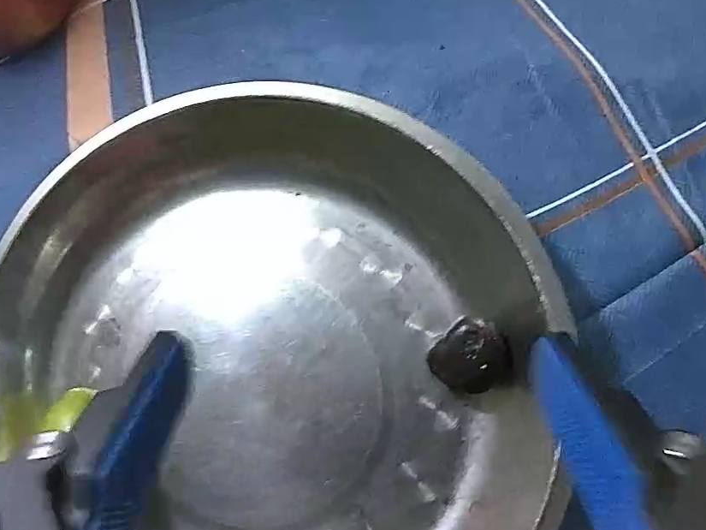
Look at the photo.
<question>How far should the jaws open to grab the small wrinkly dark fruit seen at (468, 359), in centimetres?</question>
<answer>That'd be about 2.6 cm.</answer>
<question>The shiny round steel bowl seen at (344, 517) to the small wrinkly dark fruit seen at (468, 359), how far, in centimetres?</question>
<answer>I get 7.5 cm.</answer>
